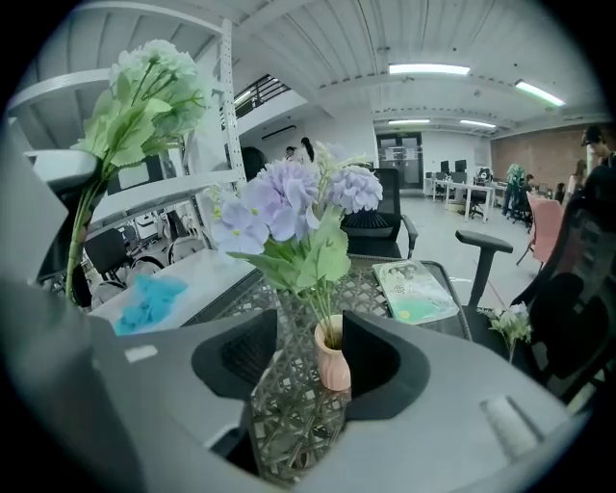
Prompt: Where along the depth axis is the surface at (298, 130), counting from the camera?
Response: around 3492 millimeters

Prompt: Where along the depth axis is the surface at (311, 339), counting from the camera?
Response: around 262 millimeters

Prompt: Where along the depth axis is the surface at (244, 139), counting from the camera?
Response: around 3759 millimeters

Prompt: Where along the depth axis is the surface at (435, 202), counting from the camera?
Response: around 3499 millimeters

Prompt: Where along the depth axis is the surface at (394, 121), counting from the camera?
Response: around 3062 millimeters

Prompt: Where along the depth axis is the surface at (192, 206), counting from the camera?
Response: around 867 millimeters

